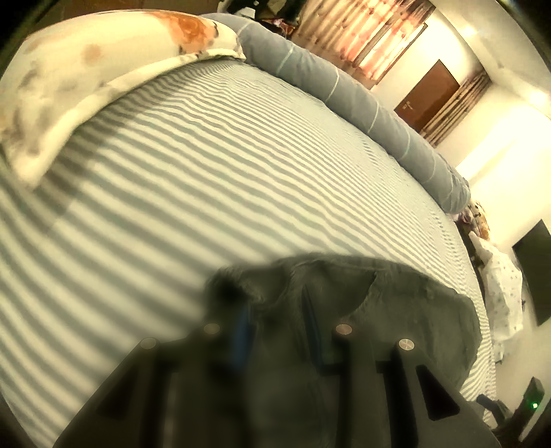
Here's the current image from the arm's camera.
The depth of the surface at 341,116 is 24.5 in.
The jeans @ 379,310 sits 7.0 in from the camera.
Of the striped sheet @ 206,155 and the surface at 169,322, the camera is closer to the surface at 169,322.
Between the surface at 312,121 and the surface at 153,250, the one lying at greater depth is the surface at 312,121.
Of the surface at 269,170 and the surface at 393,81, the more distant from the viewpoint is the surface at 393,81.
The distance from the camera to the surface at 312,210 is 8.2 in.
